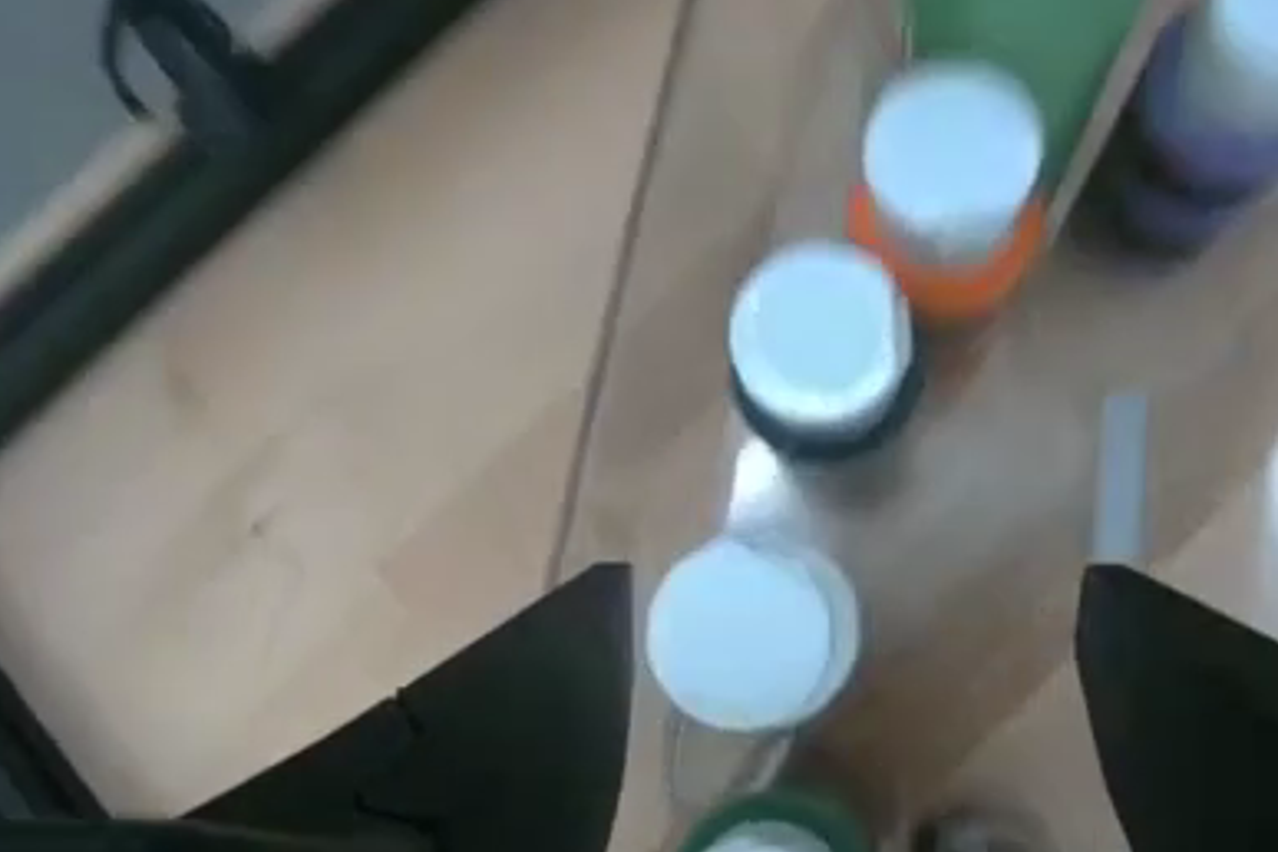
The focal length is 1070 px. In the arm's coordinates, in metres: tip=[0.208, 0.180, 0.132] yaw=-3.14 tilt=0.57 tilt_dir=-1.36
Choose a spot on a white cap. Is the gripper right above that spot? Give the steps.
White cap: pixel (751, 629)
Going straight down, the gripper lands at: (911, 627)
Offset right in the picture ≈ -0.021 m
Offset up in the picture ≈ -0.002 m
Picture right, in the arm's axes = (cos(yaw), sin(yaw)) = (cos(-3.14), sin(-3.14)) = (-1.000, -0.002)
Picture up, in the arm's axes = (-sin(yaw), cos(yaw)) = (0.002, -1.000)
Move = offset right × picture right + offset up × picture up = -0.021 × (-1.000, -0.002) + (-0.002) × (0.002, -1.000) = (0.021, 0.002) m
Target = tip + move = (0.208, 0.180) + (0.021, 0.002) = (0.229, 0.182) m
Distance to move = √(0.021² + 0.002²) = 0.021 m
Lined up (within 0.02 m)? 0.021 ≥ 0.02, so no
